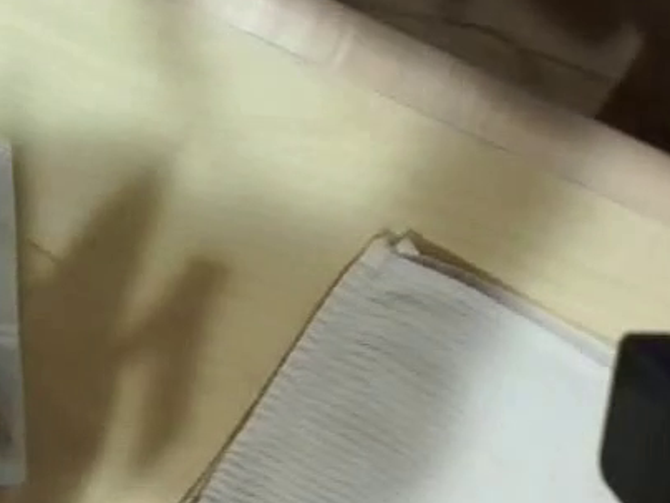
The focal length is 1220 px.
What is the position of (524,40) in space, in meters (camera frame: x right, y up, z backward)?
(0.197, 0.229, -1.405)

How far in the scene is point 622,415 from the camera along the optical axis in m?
0.171

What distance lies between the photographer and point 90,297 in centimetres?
59.8

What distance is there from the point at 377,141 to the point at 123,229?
127mm

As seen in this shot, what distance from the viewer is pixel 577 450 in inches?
26.26

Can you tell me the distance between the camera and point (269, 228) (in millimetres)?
595

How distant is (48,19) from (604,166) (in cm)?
26.9

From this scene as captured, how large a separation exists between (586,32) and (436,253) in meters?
0.860

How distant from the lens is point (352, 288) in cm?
61.2

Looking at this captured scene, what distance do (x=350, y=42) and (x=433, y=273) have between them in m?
0.120

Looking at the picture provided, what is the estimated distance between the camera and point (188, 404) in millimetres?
628

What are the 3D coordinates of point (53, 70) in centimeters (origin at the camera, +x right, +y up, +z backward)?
(-13.0, 8.5, -55.3)

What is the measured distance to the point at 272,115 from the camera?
0.580 m

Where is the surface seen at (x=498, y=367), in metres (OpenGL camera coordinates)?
(0.078, -0.058, -0.641)

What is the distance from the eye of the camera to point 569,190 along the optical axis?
0.615m

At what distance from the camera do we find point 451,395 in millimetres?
644
